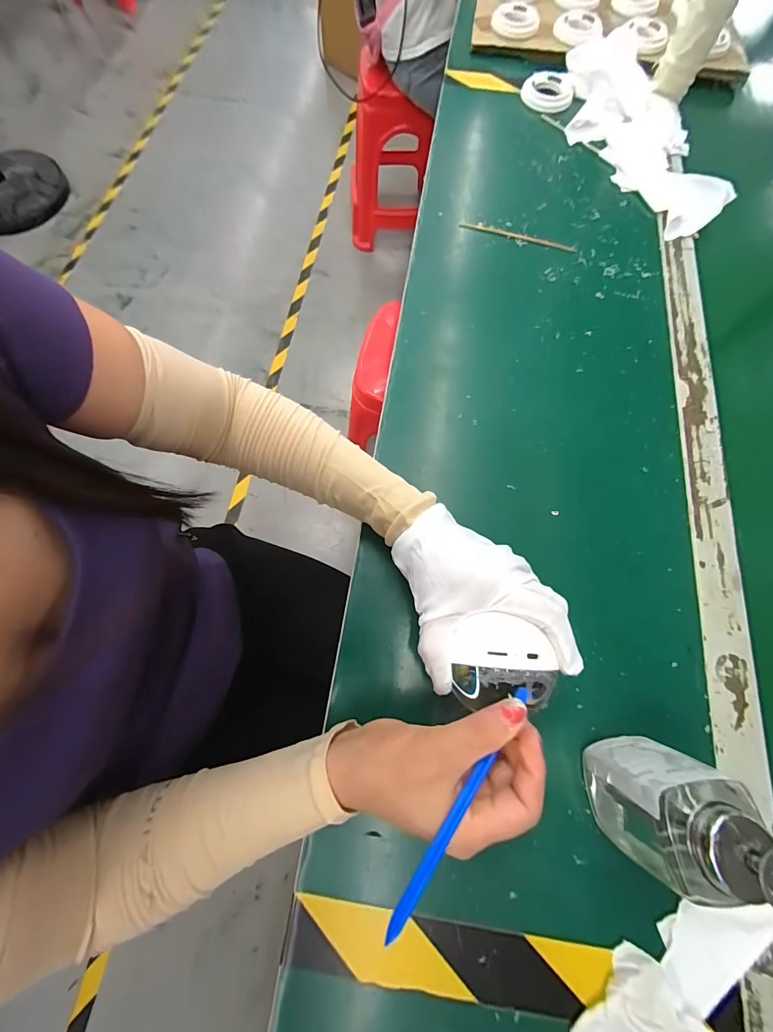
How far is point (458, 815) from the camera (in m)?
0.189
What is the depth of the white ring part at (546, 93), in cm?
55.3
